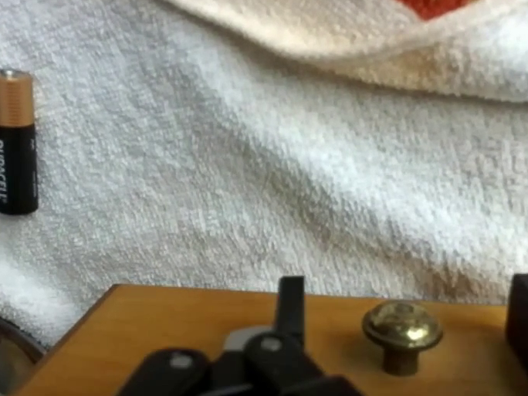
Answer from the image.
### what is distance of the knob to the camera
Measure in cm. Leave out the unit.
15.3

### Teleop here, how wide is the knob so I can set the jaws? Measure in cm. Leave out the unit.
1.8

